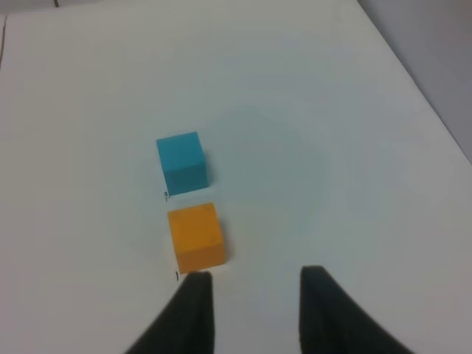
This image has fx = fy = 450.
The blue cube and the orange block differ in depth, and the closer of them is the orange block.
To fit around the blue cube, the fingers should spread 0.040 metres.
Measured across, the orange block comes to 0.039 metres.
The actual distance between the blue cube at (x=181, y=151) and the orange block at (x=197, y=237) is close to 0.096 metres.
